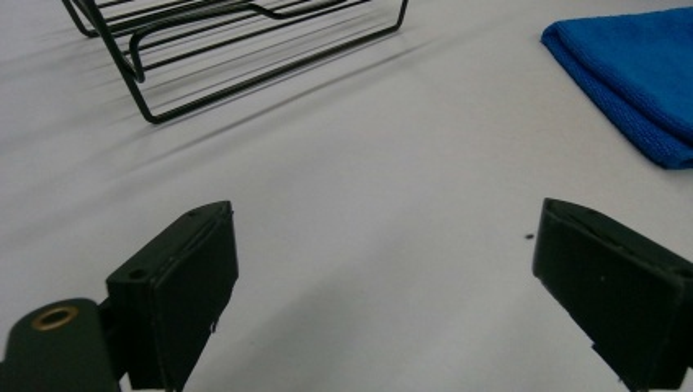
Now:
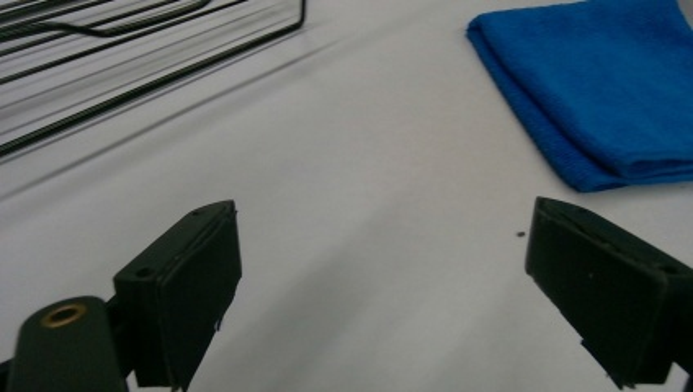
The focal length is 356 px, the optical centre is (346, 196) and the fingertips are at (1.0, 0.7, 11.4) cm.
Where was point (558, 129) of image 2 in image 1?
[641, 114]
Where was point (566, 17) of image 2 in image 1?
[635, 25]
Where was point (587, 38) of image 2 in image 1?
[656, 42]
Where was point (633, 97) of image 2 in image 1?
out of view
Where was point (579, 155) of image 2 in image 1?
[665, 135]
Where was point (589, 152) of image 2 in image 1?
[675, 132]
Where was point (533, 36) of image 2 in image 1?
[607, 40]
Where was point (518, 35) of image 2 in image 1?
[594, 38]
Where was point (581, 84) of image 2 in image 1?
[657, 78]
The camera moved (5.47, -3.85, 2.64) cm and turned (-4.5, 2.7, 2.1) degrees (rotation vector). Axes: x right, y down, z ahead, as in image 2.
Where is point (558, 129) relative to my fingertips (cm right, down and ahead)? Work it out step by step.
Match in image 1: (641, 114)
Lens distortion: small
Corrected for the turn = (641, 114) rotated by (4.5, -2.7, -2.1) degrees = (616, 77)
Parallax in x = 616 − 558 = 58 px
Pixels from centre = 616 − 346 = 270 px
Depth = (focal length × move right − pixels from centre × move ahead) ÷ parallax = (356 × 5.47 − 270 × 2.64) ÷ 58 = (1947.32 − 712.8) ÷ 58 = 1234.52 ÷ 58 = 21.3 cm
Right of the camera = (x − centre x) × depth ÷ focal length = (558 − 346) × 21.3 ÷ 356 = 12.7 cm
Down from the camera = (y − centre y) × depth ÷ focal length = (129 − 196) × 21.3 ÷ 356 = -4.0 cm
From the fingertips = (right, down, depth) − fingertips = (12.7, -4.0, 21.3) − (1.0, 0.7, 11.4) = (11.7, -4.7, 9.9) cm
Between the fingers? no
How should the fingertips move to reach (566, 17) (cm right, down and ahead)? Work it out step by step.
Match in image 1: (635, 25)
Lens distortion: small
Corrected for the turn = (635, 25) rotated by (4.5, -2.7, -2.1) degrees = (613, -14)
Parallax in x = 613 − 566 = 47 px
Pixels from centre = 613 − 346 = 267 px
Depth = (focal length × move right − pixels from centre × move ahead) ÷ parallax = (356 × 5.47 − 267 × 2.64) ÷ 47 = (1947.32 − 704.88) ÷ 47 = 1242.44 ÷ 47 = 26.4 cm
Right of the camera ≈ 16.5 cm
Down from the camera ≈ -13.5 cm
From the fingertips = (right, down, depth) − fingertips = (16.5, -13.5, 26.4) − (1.0, 0.7, 11.4) = (15.5, -14.2, 15.0) cm
Between the fingers? no
